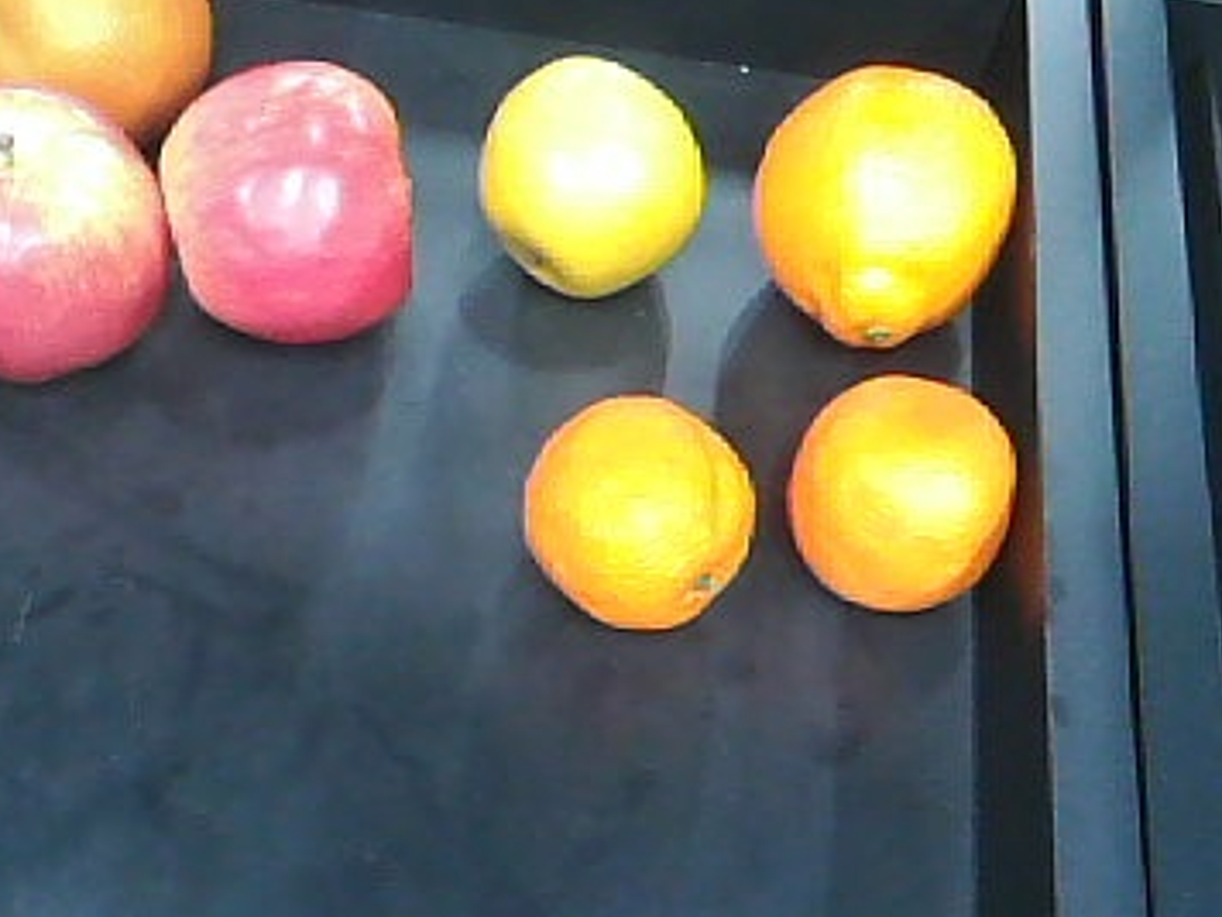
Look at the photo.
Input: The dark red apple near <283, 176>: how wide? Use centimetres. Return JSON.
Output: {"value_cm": 8.2}
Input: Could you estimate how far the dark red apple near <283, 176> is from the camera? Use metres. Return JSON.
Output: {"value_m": 0.564}
